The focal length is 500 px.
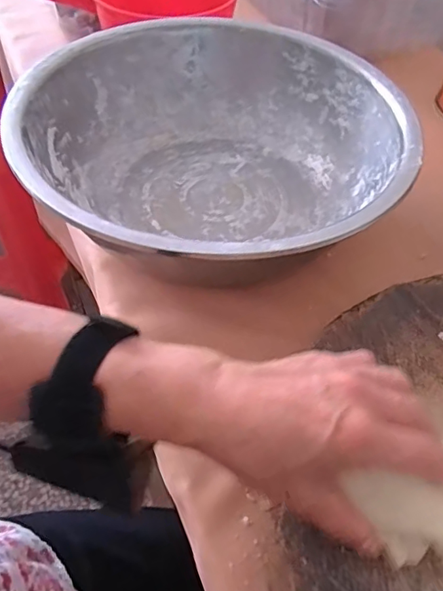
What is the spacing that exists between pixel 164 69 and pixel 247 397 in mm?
433

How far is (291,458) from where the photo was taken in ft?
0.78

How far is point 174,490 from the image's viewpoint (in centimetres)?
34.1

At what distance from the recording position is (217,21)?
0.53 metres

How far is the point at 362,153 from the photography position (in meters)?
0.49

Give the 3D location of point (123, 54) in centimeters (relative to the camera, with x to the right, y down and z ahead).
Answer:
(-10.2, -25.5, 52.5)

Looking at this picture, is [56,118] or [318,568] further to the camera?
[56,118]

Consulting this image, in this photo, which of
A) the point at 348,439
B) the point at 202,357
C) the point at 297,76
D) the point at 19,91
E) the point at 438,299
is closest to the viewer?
the point at 348,439

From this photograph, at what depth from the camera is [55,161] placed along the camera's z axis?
459mm

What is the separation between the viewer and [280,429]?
0.24m

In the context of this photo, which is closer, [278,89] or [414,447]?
[414,447]

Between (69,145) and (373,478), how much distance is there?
1.309 ft

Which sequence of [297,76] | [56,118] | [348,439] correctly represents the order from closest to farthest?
[348,439] → [56,118] → [297,76]

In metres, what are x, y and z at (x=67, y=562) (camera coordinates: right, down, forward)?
(-0.137, 0.240, 0.472)

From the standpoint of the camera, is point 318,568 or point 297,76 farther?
point 297,76

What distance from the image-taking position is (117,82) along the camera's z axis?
1.736ft

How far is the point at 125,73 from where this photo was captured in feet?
1.75

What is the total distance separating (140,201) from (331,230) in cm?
23.4

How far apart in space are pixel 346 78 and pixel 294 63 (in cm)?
6.7

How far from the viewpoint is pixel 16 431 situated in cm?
108.4

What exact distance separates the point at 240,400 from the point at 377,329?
163mm

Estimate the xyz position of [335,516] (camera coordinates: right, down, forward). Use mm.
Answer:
(58, 111, 256)

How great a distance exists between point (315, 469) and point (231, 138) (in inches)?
16.72
